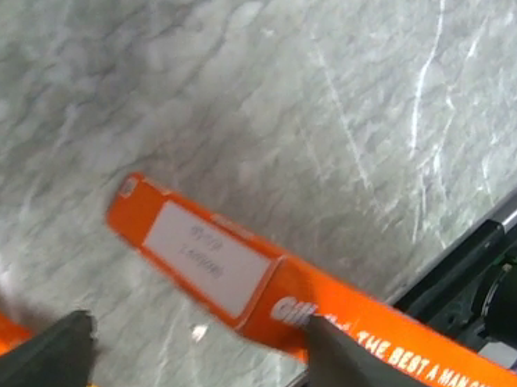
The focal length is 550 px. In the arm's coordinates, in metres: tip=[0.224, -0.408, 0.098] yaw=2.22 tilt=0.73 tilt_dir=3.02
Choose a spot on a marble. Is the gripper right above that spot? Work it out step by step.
Marble: pixel (346, 85)
Where the gripper would land: (92, 238)
Gap right in the picture ≈ 0.125 m
Gap up in the picture ≈ 0.056 m
Picture right, in the arm's axes = (cos(yaw), sin(yaw)) = (cos(2.22), sin(2.22)) = (-0.605, 0.797)
Picture up, in the arm's axes = (-sin(yaw), cos(yaw)) = (-0.797, -0.605)
Move = gap right × picture right + gap up × picture up = 0.125 × (-0.605, 0.797) + 0.056 × (-0.797, -0.605) = (-0.120, 0.066) m
Goal = tip + move = (0.224, -0.408) + (-0.120, 0.066) = (0.104, -0.342) m
Length of the move = √((-0.120)² + 0.066²) = 0.137 m
Lined up (within 0.02 m)? 0.137 ≥ 0.02, so no
